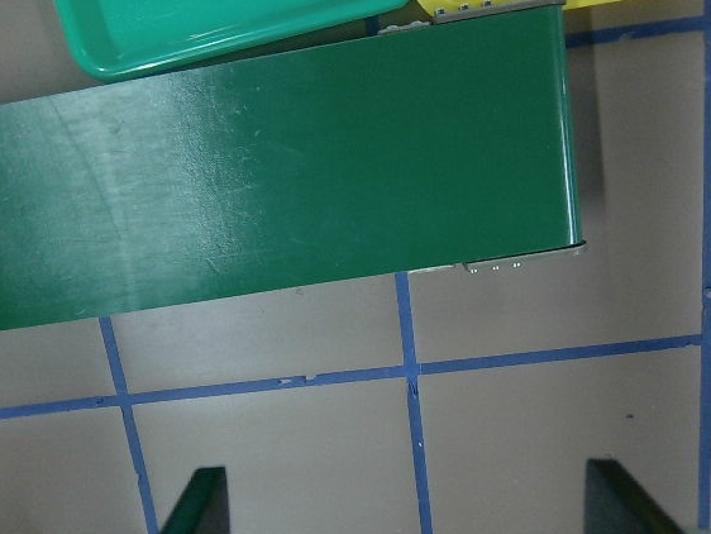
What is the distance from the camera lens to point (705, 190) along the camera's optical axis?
0.439 metres

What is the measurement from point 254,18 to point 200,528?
38.1cm

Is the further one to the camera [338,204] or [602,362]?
[602,362]

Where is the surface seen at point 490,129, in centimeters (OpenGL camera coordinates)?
(8.5, 8.6, -36.9)

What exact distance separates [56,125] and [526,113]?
30.2 centimetres

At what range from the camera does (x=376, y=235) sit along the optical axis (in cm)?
38.6

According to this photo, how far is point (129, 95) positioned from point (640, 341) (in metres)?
0.420

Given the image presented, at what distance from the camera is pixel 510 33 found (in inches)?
13.98

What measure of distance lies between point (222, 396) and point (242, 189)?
202mm

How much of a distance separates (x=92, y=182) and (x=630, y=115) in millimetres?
381

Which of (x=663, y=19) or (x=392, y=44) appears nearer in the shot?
(x=392, y=44)

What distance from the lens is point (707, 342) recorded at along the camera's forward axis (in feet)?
1.535

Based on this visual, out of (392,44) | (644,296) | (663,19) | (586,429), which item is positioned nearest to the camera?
(392,44)

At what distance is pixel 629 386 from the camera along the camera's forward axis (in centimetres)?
48.1

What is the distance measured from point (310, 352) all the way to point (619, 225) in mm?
263

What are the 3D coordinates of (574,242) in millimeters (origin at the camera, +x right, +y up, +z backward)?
(142, 16, -381)

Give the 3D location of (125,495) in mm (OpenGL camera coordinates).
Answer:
(-206, -205, -530)

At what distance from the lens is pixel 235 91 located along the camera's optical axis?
1.222 ft

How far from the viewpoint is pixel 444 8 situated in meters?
0.393

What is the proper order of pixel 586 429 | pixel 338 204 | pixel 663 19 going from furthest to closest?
pixel 586 429
pixel 663 19
pixel 338 204

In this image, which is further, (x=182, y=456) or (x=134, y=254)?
(x=182, y=456)

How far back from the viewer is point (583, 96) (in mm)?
427

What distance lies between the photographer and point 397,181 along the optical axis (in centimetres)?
37.9
